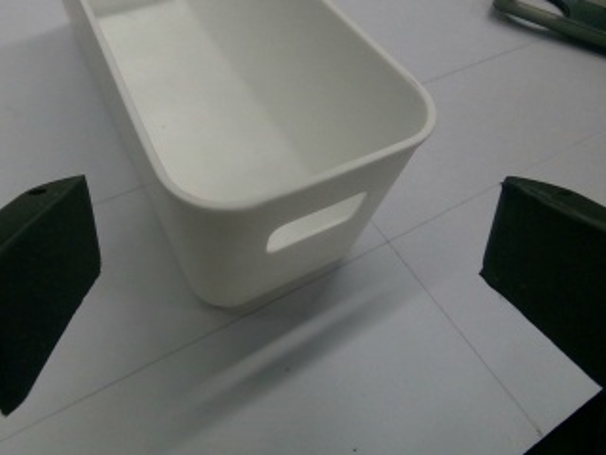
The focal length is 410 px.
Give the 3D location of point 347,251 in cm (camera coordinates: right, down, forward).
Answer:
(2.1, 1.2, 20.4)

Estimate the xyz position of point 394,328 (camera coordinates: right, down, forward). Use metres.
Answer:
(0.043, 0.048, 0.201)

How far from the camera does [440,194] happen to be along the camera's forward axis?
0.250 meters

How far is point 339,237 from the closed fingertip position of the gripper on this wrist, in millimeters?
74

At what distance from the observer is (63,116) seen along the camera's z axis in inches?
9.53

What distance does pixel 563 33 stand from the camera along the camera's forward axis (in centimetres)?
35.3

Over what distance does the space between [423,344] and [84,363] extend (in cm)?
15.4

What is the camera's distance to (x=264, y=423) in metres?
0.169

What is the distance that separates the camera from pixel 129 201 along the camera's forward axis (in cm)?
21.7

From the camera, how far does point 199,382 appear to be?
17.4 cm

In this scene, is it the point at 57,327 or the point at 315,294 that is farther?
the point at 315,294

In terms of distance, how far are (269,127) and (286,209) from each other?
0.142 m

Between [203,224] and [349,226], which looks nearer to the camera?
[203,224]

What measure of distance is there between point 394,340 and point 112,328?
131mm

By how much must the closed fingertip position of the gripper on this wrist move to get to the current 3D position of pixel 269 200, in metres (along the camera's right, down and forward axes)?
(-0.004, -0.003, 0.006)

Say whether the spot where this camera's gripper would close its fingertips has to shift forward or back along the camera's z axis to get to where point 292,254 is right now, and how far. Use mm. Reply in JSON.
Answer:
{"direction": "forward", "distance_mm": 56}

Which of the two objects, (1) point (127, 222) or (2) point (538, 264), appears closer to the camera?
(2) point (538, 264)

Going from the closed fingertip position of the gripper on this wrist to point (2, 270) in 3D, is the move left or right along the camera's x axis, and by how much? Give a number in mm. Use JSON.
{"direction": "left", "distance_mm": 41}

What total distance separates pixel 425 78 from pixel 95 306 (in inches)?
10.42

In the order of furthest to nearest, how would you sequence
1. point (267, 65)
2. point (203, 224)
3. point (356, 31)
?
1. point (267, 65)
2. point (356, 31)
3. point (203, 224)

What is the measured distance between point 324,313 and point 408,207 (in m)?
0.083

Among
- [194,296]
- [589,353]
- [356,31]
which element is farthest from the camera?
[194,296]

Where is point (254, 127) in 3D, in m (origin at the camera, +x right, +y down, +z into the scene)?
(-0.030, -0.062, 0.254)

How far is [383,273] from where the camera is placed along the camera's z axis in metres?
0.216

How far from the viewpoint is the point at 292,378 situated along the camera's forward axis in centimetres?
18.1

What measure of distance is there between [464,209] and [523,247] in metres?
0.169

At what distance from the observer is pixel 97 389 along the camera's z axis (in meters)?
0.166
